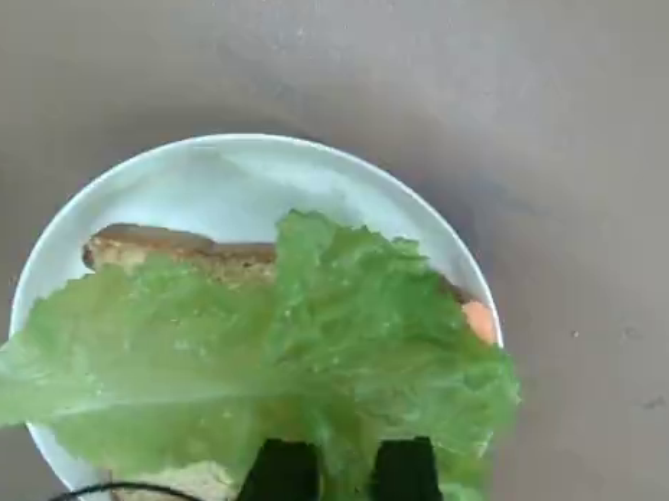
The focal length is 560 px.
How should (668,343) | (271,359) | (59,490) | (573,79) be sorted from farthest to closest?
(59,490), (668,343), (573,79), (271,359)

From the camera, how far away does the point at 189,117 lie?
0.211m

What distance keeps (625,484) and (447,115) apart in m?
0.186

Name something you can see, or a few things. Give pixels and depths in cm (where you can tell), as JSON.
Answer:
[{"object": "toasted bread slice", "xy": [154, 246]}, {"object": "white plate", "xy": [227, 177], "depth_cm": 20.7}, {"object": "green lettuce leaf", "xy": [263, 357], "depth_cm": 14.9}]

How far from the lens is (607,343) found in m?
0.223

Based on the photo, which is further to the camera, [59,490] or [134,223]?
[59,490]

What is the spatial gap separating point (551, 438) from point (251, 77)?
194 millimetres

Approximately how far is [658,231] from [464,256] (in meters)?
0.083

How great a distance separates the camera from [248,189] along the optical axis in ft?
0.687

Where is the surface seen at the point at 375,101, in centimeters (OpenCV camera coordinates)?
(1.5, -5.4, 20.5)

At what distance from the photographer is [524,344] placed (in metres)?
0.225

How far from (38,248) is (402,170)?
132 mm

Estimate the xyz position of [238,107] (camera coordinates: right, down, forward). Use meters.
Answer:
(-0.034, -0.051, 0.209)

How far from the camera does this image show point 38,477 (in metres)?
0.252

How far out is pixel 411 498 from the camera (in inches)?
4.26

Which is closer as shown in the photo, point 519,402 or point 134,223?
point 134,223

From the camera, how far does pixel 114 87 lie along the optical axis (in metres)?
0.210

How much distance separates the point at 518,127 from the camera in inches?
8.05
